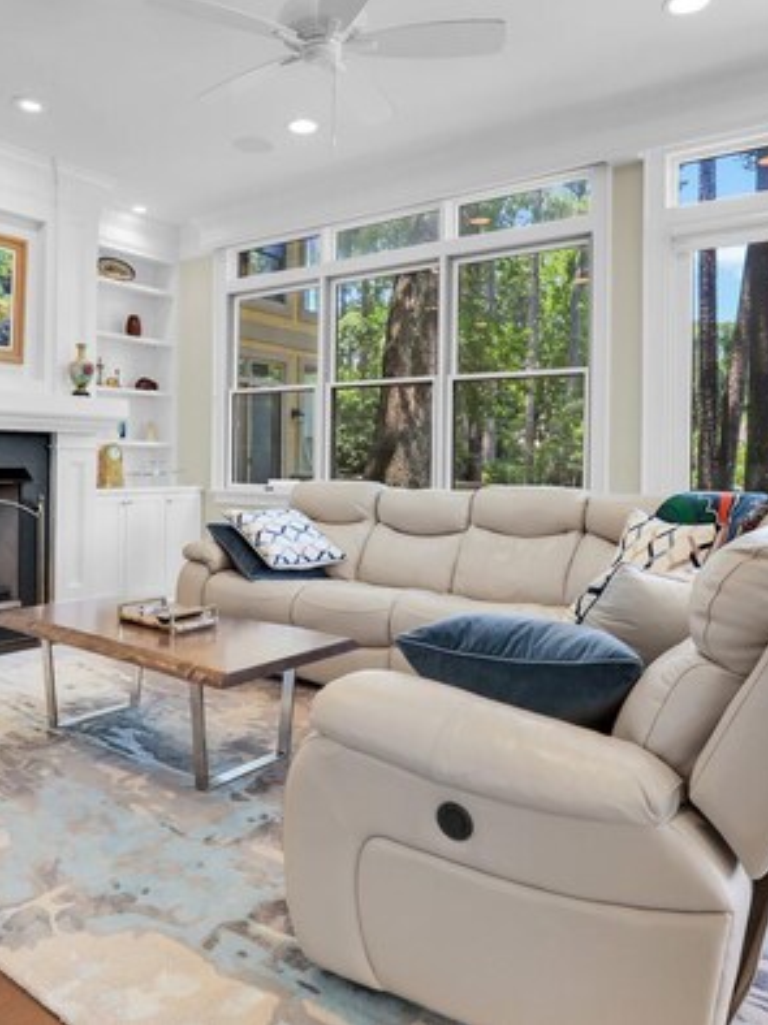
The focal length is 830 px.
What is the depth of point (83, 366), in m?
5.320
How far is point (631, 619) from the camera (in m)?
1.631
